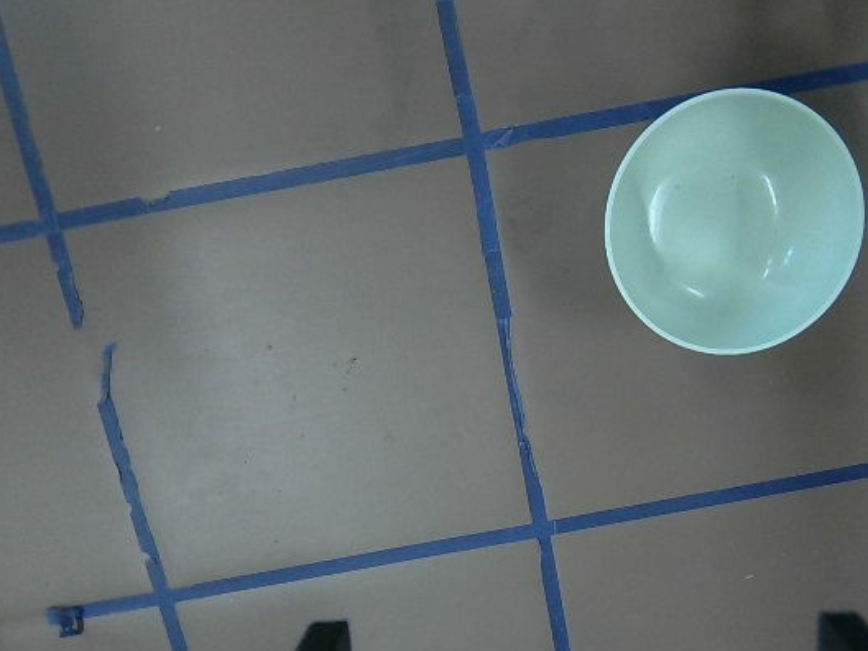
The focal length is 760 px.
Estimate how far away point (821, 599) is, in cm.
50.7
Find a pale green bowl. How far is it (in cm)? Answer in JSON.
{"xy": [735, 221], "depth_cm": 44.6}
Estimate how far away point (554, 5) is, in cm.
42.0
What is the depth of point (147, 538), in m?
0.482
